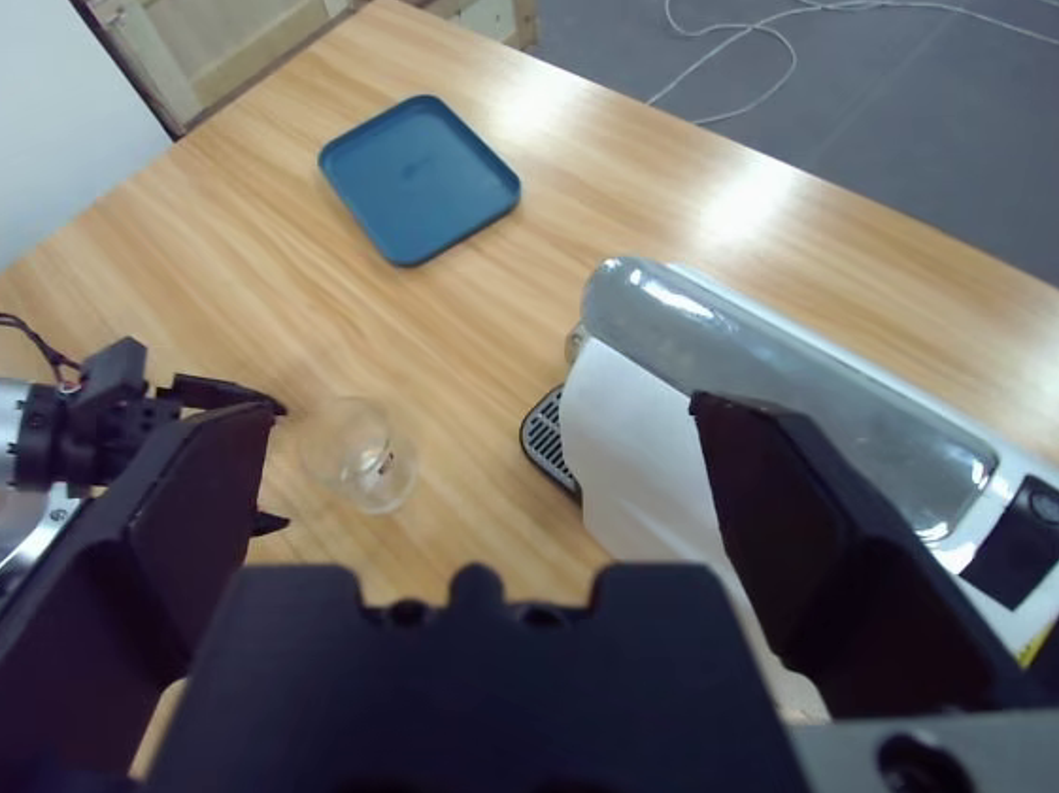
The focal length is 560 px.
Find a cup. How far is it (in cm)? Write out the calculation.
Position in the image: (352, 446)
Edges: (327, 486), (390, 424)
Apparent size = sqrt((390 - 327)^2 + (486 - 424)^2) = 88 px
Real size: about 7.8 cm
Depth = focal length * real size / apparent size = 560 * 7.8 / 88 = 49.6 cm
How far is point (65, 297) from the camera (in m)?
0.66
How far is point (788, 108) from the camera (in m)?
1.60
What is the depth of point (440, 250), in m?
0.58
